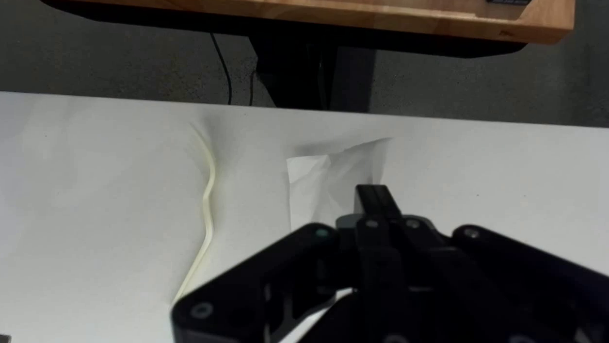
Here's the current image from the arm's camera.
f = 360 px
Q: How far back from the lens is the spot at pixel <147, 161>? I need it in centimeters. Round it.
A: It's roughly 30 centimeters from the lens.
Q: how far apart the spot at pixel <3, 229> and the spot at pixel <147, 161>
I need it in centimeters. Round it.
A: Around 13 centimeters, point to point.
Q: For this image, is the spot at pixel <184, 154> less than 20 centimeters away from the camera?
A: no
